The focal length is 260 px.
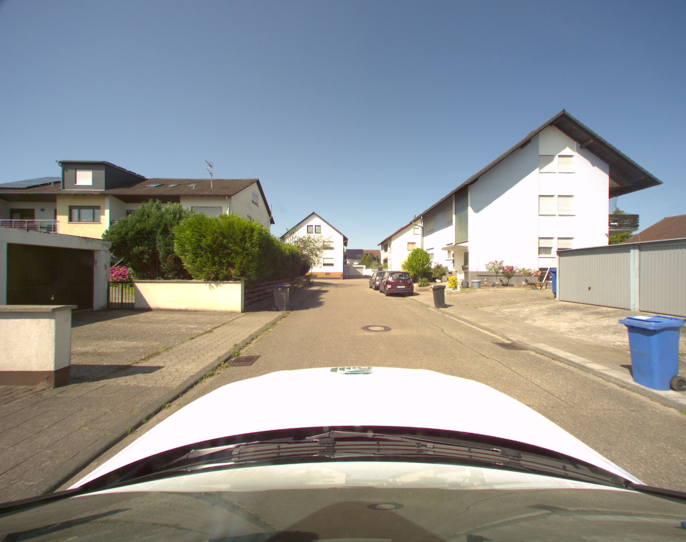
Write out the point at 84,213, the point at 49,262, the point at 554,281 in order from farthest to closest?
the point at 84,213, the point at 554,281, the point at 49,262

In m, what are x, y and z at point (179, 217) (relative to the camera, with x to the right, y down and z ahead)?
(-7.09, -2.14, 10.83)

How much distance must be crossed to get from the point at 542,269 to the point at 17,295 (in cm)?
2390

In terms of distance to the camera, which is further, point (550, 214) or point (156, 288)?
point (550, 214)

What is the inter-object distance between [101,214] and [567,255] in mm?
34433

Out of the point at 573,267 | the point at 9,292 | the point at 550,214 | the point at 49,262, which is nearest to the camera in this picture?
the point at 9,292

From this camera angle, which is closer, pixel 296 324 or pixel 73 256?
pixel 296 324

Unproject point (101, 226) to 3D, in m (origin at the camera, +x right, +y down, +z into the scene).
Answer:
(-19.40, -3.37, 20.21)

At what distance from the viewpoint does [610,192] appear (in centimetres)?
1885

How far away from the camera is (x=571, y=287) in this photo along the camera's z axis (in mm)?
10059

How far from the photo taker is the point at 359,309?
1015 cm

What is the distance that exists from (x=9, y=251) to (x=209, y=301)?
4857 mm

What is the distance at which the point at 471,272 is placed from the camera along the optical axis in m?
17.0

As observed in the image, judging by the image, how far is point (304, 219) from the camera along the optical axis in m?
43.9

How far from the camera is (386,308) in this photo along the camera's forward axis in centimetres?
1051

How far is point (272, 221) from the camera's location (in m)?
31.0

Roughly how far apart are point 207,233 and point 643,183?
85.1ft

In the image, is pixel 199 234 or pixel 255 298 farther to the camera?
pixel 255 298

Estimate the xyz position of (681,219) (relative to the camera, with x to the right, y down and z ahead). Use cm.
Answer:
(3333, -492, 2562)

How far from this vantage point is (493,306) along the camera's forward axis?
10608 millimetres

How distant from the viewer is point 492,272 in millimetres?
16955

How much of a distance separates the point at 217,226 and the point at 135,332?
3.95 metres

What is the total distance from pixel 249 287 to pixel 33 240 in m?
5.90
